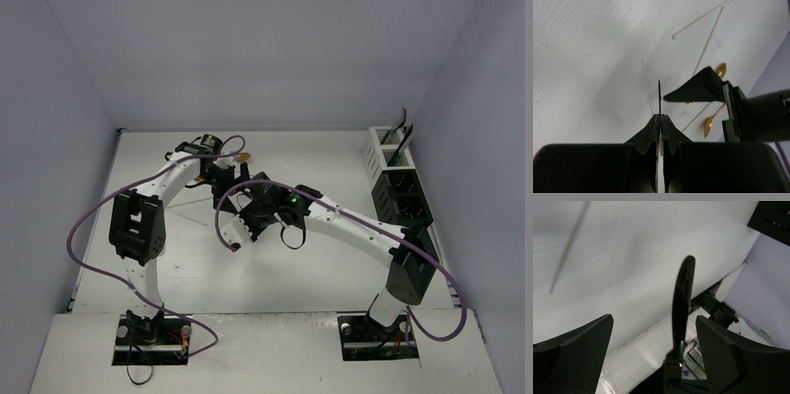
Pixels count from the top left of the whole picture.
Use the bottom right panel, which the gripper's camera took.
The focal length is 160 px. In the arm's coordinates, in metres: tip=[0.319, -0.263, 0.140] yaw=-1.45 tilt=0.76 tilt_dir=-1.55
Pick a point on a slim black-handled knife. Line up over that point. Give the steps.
Slim black-handled knife: at (682, 297)
Spot straight below the gripper: (594, 260)
Gap right in the image ~ 0.035 m
Gap up in the image ~ 0.002 m
Image right, in the arm's axes = (cos(yaw), sin(yaw)) = (cos(-1.45), sin(-1.45)) = (0.121, -0.993)
Image up, in the arm's axes = (-sin(yaw), cos(yaw)) = (0.993, 0.121)
Move = gap right * image right + gap up * image up = 0.035 * (0.121, -0.993) + 0.002 * (0.993, 0.121) = (0.006, -0.035) m
Target = tip + move = (0.319, -0.263) + (0.006, -0.035) = (0.325, -0.298) m
Distance to move = sqrt(0.006**2 + (-0.035)**2) = 0.036 m
Lined up to begin with (within 0.02 m)? 0.036 >= 0.02, so no
